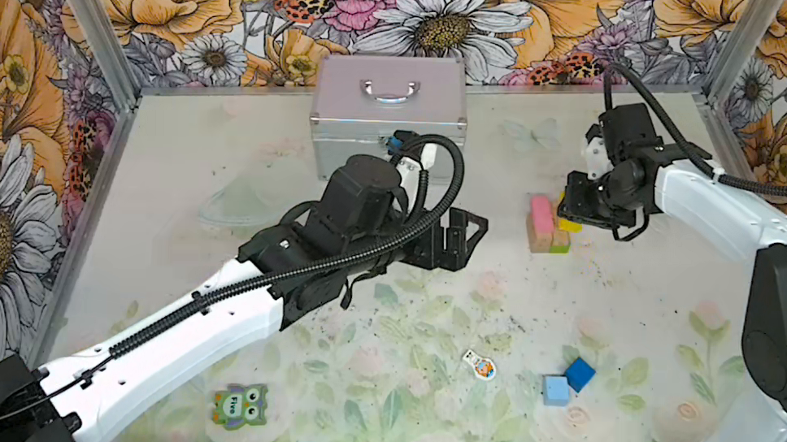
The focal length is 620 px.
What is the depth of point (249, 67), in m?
1.239
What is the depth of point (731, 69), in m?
1.215
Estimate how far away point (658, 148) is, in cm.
70.7
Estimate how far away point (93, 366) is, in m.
0.446
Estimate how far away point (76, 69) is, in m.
1.092
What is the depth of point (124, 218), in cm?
105.5
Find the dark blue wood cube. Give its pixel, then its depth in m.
(579, 374), 0.861 m
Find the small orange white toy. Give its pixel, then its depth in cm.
(484, 367), 86.9 cm
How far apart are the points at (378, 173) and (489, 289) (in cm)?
44.9
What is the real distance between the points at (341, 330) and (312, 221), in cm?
38.2
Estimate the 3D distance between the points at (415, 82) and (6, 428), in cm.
71.6
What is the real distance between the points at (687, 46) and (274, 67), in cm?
81.9
